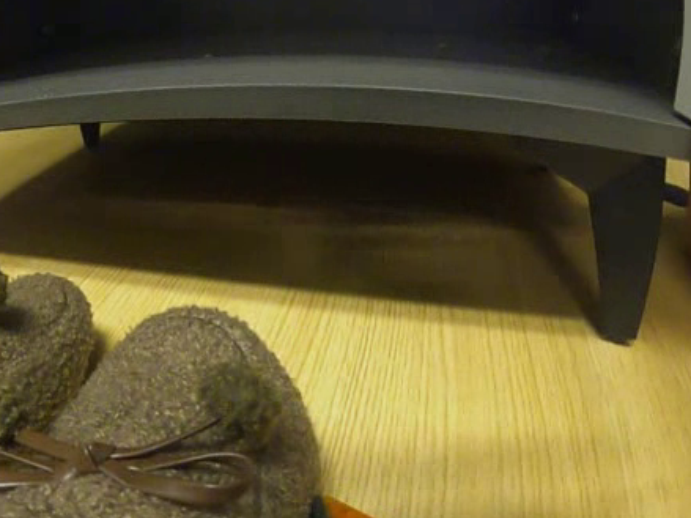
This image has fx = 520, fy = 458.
The floor near [587, 452] lies at a distance from point [543, 326] of about 8 centimeters.
distance from point [474, 251] to point [362, 462] is roughly 17 centimeters
In the depth comparison of point [543, 326] and the floor near [587, 452], the closer one is the floor near [587, 452].
Measured from the camera, point [362, 462] is 17 centimeters away.
From where the picture was taken, point [195, 244] is about 30 centimeters away.
Of the two, point [474, 251] and point [57, 386], the one nearest the camera is point [57, 386].
As the crow flies, point [195, 244] to point [545, 8] is 39 centimeters.
